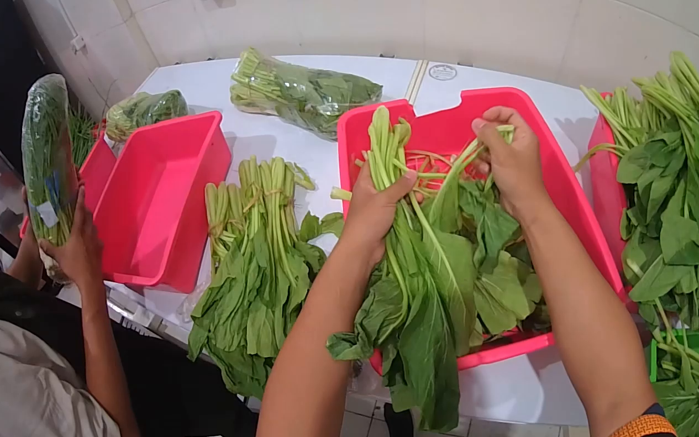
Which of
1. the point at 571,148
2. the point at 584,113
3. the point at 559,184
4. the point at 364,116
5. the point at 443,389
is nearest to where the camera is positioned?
the point at 443,389

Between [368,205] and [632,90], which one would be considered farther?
[632,90]

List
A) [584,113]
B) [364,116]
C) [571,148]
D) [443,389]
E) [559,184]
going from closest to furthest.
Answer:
[443,389]
[559,184]
[364,116]
[571,148]
[584,113]

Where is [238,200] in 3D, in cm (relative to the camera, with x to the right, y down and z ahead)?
(-23.6, -3.7, 69.2)

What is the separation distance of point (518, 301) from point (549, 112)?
54.3 centimetres

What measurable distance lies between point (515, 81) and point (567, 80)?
7.20 inches

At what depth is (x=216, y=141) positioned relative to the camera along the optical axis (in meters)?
0.68

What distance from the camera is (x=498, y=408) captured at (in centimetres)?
43.0

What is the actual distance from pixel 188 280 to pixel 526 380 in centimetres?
63.6

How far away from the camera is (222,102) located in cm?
92.6

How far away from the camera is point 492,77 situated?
2.659ft

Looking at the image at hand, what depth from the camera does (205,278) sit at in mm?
649

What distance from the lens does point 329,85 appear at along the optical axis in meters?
0.68

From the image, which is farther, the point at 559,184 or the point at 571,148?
the point at 571,148

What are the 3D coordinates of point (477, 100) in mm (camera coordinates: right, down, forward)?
(218, -211, 543)

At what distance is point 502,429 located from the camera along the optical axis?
107.7 cm

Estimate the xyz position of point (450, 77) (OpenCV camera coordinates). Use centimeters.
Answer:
(25.3, -37.3, 81.3)

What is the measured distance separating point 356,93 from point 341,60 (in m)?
0.34

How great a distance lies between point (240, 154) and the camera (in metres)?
0.79

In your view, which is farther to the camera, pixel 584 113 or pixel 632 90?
pixel 584 113

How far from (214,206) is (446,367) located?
0.52 meters

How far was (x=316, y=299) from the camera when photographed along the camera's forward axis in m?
0.36

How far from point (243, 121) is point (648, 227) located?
0.90 metres
